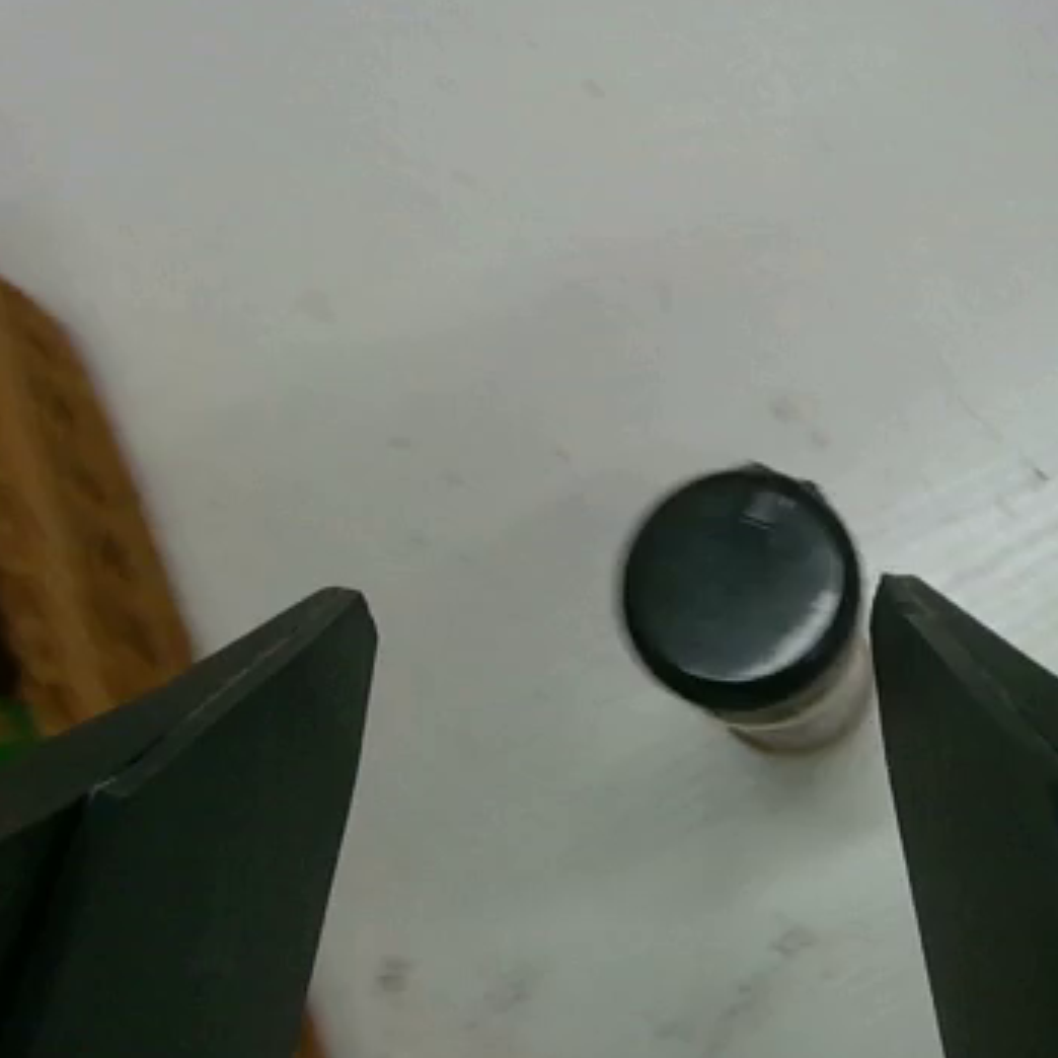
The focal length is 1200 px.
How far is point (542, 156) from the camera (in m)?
0.360
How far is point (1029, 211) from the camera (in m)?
0.322
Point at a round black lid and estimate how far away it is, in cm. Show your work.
Location: (737, 579)
Opposite edges: (687, 484), (793, 696)
Size in the image = sqrt((793 - 687)**2 + (696 - 484)**2) = 237 px
True size ~ 3.9 cm
Distance from the camera = focal length * true size / size in the image = 1200 * 3.9 / 237 = 19.7 cm
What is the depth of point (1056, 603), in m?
0.286
